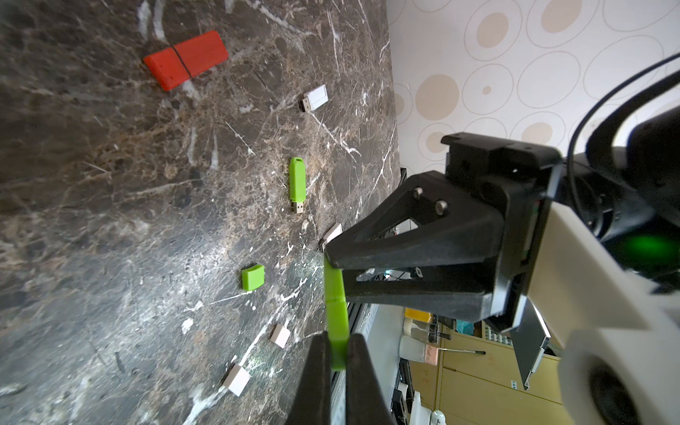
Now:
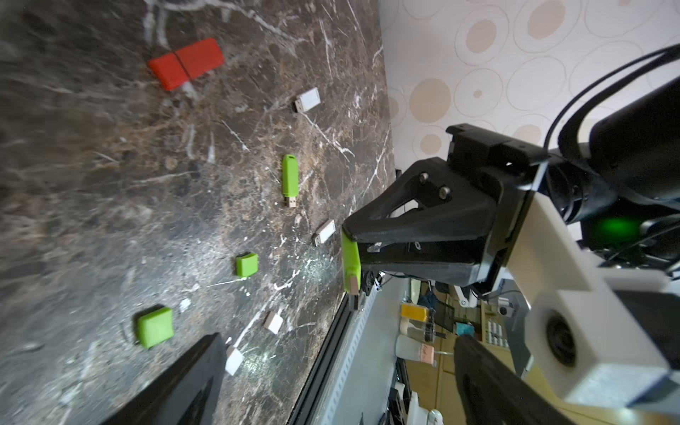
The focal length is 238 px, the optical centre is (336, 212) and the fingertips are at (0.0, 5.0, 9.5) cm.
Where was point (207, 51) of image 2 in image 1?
[209, 46]
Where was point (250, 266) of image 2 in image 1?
[256, 278]
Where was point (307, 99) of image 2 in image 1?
[315, 97]
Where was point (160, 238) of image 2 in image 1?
[159, 255]
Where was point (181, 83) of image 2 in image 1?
[181, 81]
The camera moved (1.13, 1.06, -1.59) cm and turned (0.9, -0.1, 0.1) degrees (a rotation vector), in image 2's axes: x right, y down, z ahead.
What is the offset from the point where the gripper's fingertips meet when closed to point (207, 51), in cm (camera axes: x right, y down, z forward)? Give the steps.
Match in image 1: (209, 46)
Lens distortion: small
Without the rotation = (209, 46) rotated by (-0.9, 0.1, -0.1) degrees = (211, 52)
Shift in x = 211 - 207 = 4 px, too small to triangulate
Depth by eye ≈ 17.6 cm
Right of the camera ≈ -9.6 cm
Down from the camera ≈ -11.2 cm
Offset = (right, down, depth) - fingertips = (-9.6, -11.2, 17.6) - (0.0, 5.0, 9.5) = (-9.6, -16.2, 8.1) cm
Is that point where the fingertips would close? no
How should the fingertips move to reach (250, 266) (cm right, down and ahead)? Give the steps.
Match in image 1: (256, 278)
Lens distortion: small
Without the rotation = (256, 278) rotated by (-0.9, 0.1, -0.1) degrees = (256, 282)
Shift in y = 282 - 266 = 16 px
Pixels from centre = 282 - 212 = 70 px
Depth = (focal length · move down - pixels from centre · move ahead) / shift = (238 · 1.06 - 70 · (-1.59)) / 16 = (252.28 - (-111.3)) / 16 = 363.58 / 16 = 22.7 cm
Right of the camera ≈ -8.2 cm
Down from the camera ≈ 4.8 cm
Offset = (right, down, depth) - fingertips = (-8.2, 4.8, 22.7) - (0.0, 5.0, 9.5) = (-8.2, -0.2, 13.2) cm
Is that point where the fingertips would close? no
